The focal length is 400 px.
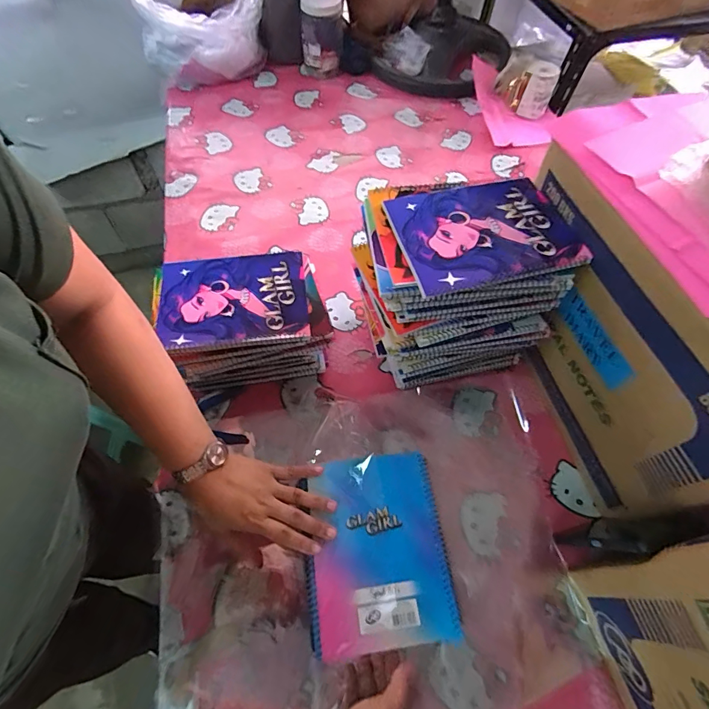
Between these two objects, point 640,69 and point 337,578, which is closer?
point 337,578

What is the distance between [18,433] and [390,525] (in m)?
0.370

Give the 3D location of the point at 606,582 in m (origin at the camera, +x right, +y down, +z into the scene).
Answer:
(0.268, 0.243, 0.427)

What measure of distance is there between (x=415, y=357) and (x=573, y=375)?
209 mm

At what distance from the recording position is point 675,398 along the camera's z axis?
1.260ft

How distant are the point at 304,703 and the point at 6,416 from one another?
0.422 metres

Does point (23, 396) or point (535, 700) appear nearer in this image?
point (23, 396)

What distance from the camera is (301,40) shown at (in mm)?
995

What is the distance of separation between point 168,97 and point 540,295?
1.016m

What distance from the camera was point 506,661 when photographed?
1.503 feet

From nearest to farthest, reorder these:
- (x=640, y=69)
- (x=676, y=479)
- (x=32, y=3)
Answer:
1. (x=676, y=479)
2. (x=32, y=3)
3. (x=640, y=69)

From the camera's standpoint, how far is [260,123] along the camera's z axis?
95.3 centimetres

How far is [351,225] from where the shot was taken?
798mm

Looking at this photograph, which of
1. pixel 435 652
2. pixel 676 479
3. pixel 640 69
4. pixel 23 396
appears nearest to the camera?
pixel 23 396

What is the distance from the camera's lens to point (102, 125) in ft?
3.741

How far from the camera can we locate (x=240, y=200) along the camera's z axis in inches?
32.36

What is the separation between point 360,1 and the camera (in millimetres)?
1061

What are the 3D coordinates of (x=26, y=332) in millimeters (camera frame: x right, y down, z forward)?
(-203, -14, 248)

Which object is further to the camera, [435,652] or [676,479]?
[435,652]

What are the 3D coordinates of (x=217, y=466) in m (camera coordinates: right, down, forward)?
(-0.154, 0.125, 0.450)

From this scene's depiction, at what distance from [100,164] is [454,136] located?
1088mm

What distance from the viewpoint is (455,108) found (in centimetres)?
100.5

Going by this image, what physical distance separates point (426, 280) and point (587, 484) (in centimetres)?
37.9
